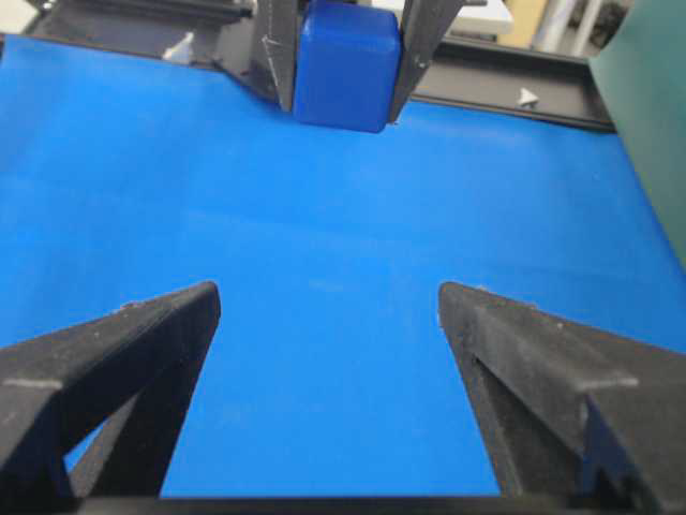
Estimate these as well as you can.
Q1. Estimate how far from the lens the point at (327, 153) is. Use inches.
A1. 26.1 in

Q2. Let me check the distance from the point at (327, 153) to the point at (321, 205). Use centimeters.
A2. 7.9 cm

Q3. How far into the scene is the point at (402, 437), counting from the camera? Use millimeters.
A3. 447 mm

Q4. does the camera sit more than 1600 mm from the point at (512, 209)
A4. no

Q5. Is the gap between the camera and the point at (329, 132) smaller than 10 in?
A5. no

